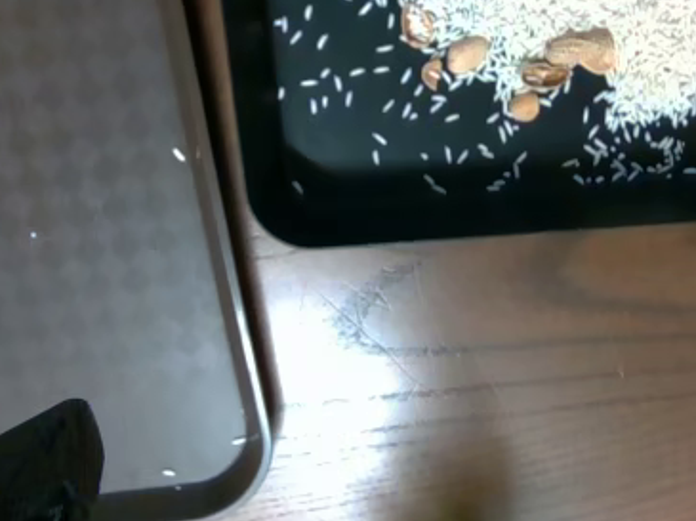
Moving straight along its axis, the tool tip reaches the level of the black tray located at (328, 199) after 18.9 cm.
The black tray located at (328, 199) is positioned to the gripper's left.
